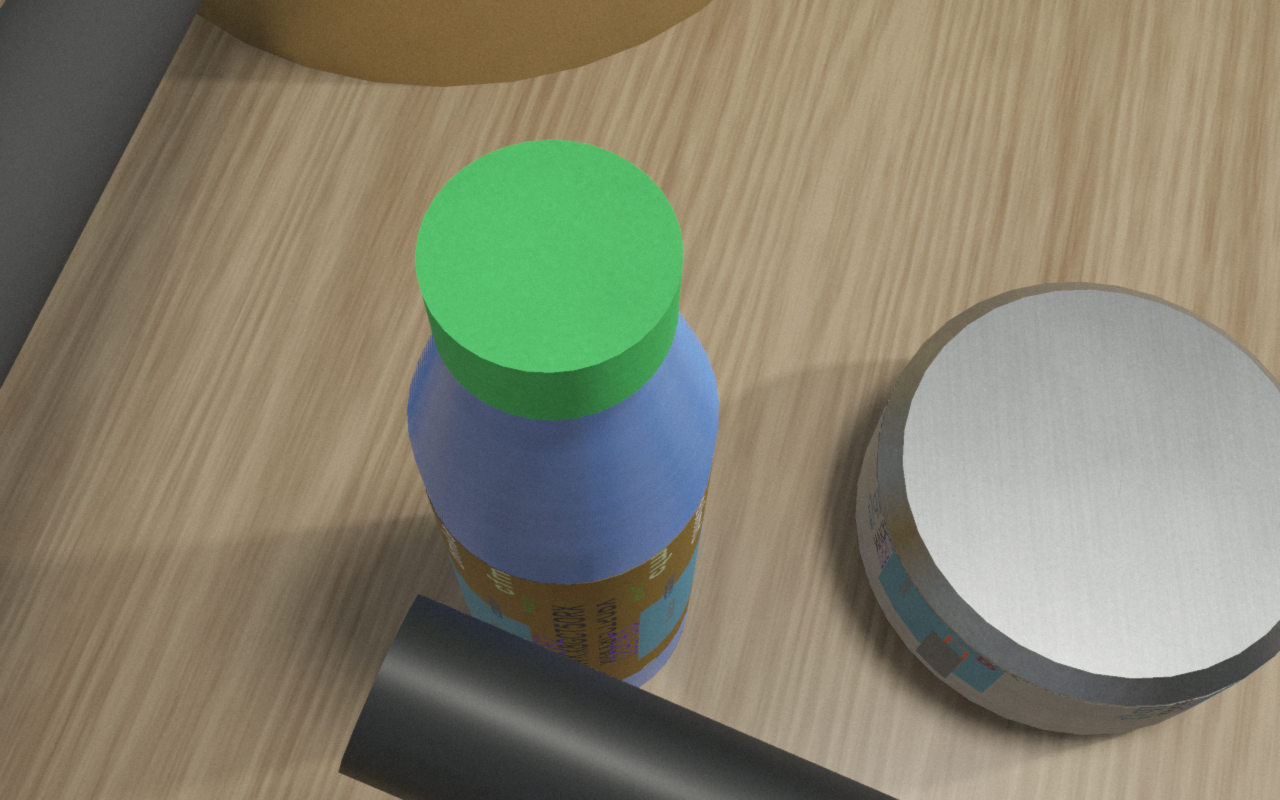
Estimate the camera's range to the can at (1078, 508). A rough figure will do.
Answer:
From the look of it, the can at (1078, 508) is 25 centimeters from the camera.
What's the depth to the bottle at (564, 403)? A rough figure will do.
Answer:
The bottle at (564, 403) is at a depth of 16 centimeters.
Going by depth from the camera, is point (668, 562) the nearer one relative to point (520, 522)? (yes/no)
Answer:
no
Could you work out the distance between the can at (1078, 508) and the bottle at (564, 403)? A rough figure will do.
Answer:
The Euclidean distance from the can at (1078, 508) to the bottle at (564, 403) measures 13 centimeters.
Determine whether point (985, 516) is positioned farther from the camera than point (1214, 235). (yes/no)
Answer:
no
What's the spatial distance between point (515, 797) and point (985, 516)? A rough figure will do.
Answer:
The segment joining point (515, 797) and point (985, 516) has a length of 13 centimeters.
